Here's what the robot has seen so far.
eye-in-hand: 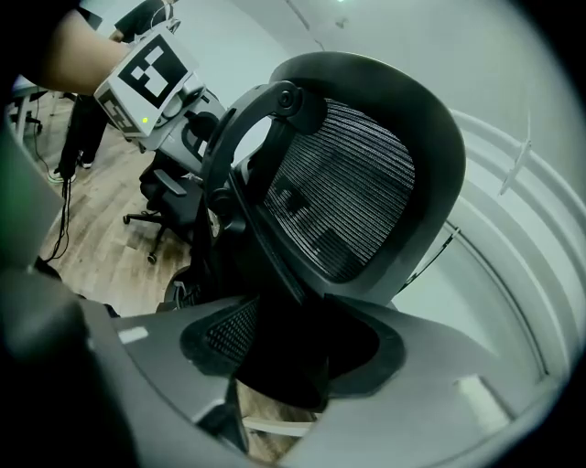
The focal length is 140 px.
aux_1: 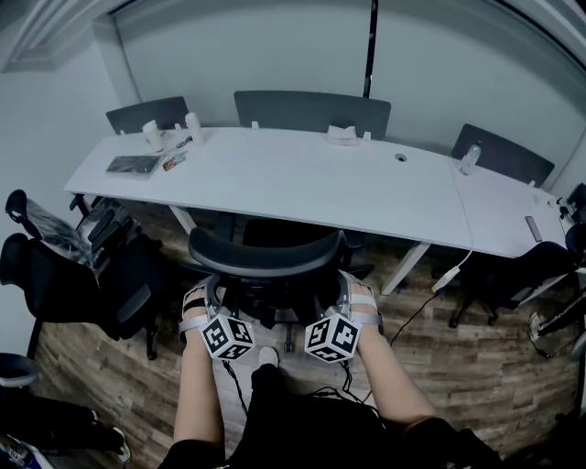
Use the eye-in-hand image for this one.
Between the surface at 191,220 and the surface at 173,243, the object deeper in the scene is the surface at 173,243.
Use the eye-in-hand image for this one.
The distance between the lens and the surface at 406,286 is 82.5 cm.
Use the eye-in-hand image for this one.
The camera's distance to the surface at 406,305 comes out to 77.1 cm.
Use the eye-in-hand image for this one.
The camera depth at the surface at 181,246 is 101.0 cm.
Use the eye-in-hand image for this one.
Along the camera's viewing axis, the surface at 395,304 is 82.9 cm out.
